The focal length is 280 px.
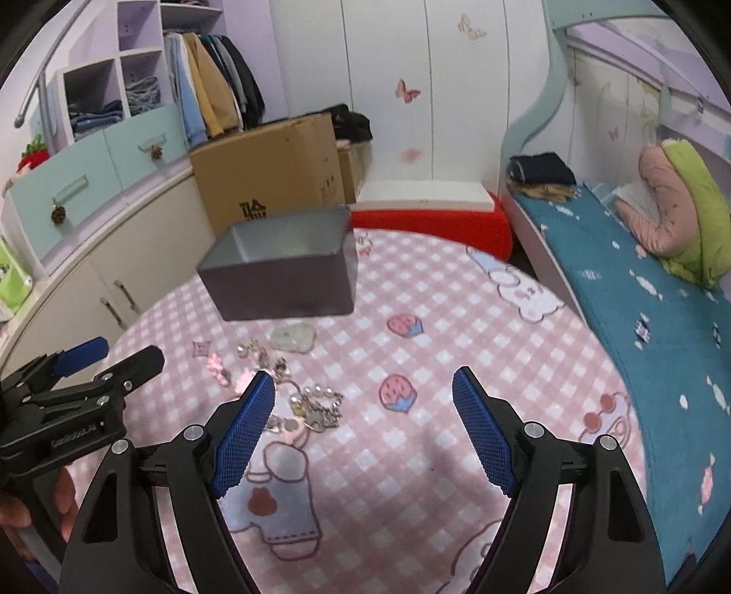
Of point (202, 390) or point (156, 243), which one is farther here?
point (156, 243)

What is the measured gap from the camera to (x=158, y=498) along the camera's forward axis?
0.443ft

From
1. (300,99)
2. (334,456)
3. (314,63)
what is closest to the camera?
(334,456)

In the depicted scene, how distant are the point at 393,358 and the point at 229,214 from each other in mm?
920

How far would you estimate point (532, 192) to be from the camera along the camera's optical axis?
3.413 feet

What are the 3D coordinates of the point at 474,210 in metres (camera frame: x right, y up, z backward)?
(0.515, 0.423, -1.154)

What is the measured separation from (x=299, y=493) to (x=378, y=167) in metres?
1.529

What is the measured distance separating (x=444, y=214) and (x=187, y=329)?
1.138 m

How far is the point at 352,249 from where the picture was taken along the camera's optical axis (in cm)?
27.7

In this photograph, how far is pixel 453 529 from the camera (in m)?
0.118

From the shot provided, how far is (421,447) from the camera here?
163 millimetres

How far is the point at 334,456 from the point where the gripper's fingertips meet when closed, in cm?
7.5

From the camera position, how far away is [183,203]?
0.802m

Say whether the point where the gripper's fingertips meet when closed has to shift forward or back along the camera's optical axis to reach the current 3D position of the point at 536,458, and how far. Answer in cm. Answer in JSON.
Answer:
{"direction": "back", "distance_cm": 7.2}

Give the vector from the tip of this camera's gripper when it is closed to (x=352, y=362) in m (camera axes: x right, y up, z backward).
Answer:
(-0.007, -0.010, -0.092)

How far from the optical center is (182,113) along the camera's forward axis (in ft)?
2.431

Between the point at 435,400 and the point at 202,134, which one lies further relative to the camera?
the point at 202,134

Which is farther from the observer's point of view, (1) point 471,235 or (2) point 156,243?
(1) point 471,235

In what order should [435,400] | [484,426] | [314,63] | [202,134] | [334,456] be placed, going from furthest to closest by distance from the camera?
[314,63]
[202,134]
[435,400]
[334,456]
[484,426]

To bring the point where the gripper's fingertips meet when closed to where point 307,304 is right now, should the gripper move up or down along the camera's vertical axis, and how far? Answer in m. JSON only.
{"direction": "up", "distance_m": 0.037}

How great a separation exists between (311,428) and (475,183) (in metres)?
1.509

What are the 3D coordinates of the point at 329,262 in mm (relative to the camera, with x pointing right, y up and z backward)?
(-24, 33, -221)

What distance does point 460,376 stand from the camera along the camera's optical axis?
0.108m

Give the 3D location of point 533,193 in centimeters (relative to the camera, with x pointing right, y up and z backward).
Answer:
(79.0, 50.4, -103.9)

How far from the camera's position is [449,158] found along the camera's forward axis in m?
1.301

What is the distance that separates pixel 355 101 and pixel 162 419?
1.497 metres

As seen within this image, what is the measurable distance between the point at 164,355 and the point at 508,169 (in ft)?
5.014
